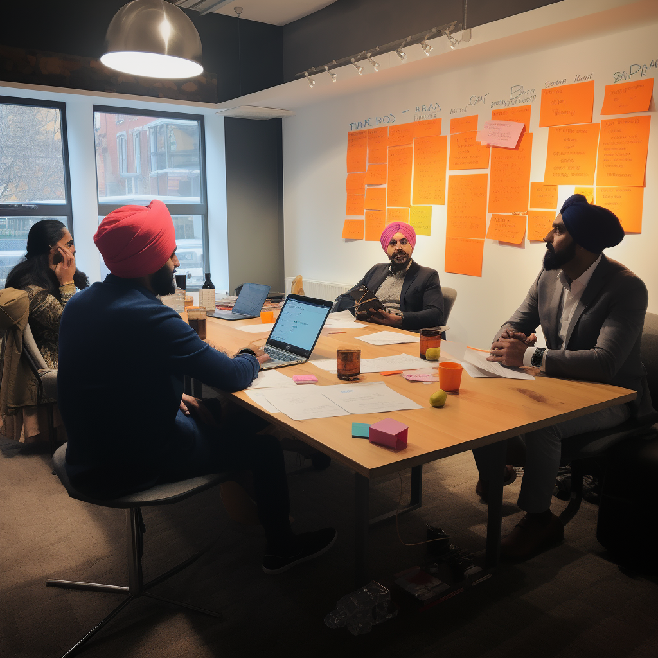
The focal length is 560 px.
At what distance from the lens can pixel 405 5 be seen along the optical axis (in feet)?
13.5

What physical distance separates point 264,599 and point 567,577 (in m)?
1.08

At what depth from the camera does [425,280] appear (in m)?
3.54

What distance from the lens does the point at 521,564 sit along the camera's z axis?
210 cm

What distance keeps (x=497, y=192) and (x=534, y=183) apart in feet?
0.90

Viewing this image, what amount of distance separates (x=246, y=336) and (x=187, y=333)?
1111mm

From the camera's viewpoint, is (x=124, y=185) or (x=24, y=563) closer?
(x=24, y=563)

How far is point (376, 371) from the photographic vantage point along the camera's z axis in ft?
6.93

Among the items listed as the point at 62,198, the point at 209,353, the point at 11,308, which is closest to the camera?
the point at 209,353

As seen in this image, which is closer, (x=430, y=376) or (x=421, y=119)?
(x=430, y=376)

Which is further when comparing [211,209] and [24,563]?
[211,209]

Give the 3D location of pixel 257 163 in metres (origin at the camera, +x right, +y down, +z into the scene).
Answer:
(-0.70, -1.63, 5.54)

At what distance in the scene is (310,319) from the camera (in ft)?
7.55

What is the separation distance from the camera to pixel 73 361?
1595mm

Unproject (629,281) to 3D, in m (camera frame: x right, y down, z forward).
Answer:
(1.11, -0.18, 2.07)

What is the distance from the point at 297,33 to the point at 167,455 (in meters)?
4.71

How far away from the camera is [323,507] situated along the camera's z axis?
253 cm

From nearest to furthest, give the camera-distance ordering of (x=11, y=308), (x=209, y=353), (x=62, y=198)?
(x=209, y=353)
(x=11, y=308)
(x=62, y=198)

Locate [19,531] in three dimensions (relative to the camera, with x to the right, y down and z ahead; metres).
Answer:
(-1.29, 0.84, 2.33)

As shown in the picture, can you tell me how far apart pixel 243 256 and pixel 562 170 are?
323cm

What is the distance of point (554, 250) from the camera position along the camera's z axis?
2246 mm

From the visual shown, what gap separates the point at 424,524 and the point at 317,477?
0.67m

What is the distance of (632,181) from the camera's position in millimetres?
2941
